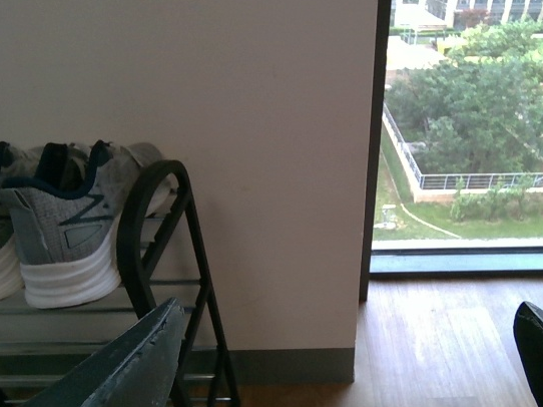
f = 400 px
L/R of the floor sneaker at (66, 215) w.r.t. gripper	left
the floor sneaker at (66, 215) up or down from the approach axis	down
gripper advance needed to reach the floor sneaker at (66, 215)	22 cm
